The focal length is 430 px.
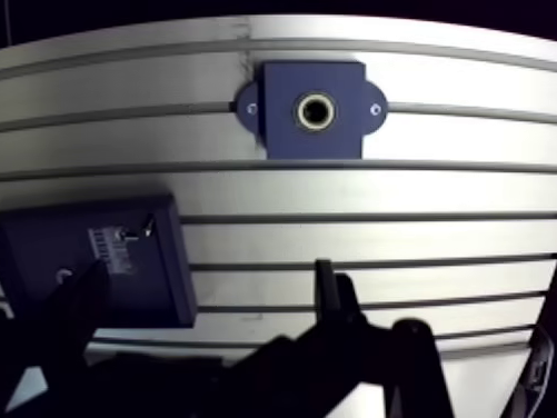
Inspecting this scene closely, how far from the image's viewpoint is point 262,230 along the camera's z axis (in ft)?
1.251

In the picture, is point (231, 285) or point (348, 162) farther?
point (231, 285)

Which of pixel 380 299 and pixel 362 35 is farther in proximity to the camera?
pixel 380 299

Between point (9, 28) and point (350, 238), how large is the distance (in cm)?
123.4

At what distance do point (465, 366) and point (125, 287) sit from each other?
1.282 feet

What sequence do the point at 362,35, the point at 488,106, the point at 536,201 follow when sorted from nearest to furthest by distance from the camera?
1. the point at 362,35
2. the point at 488,106
3. the point at 536,201

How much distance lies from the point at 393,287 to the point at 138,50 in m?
0.321

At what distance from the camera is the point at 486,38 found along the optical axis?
306mm

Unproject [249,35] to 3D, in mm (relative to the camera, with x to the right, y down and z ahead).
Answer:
(-23, -135, 310)

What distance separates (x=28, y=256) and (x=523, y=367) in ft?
1.945

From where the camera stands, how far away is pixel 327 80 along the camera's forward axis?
302 mm

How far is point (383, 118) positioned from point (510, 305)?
27.0 centimetres

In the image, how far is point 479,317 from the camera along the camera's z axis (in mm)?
426

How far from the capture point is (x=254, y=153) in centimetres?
35.1

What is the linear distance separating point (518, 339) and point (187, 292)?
1.281 feet

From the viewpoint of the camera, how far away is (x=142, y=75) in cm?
32.2

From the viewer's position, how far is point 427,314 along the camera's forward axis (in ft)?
1.386

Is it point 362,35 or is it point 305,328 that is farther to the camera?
point 305,328

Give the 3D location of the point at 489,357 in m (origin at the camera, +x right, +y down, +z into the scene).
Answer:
(0.251, 0.175, 0.440)

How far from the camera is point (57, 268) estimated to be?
392mm

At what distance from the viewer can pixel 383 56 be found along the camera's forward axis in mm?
316

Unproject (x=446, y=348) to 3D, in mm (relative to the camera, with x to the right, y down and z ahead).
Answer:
(193, 160, 445)

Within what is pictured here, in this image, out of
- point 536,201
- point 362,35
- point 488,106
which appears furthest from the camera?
point 536,201
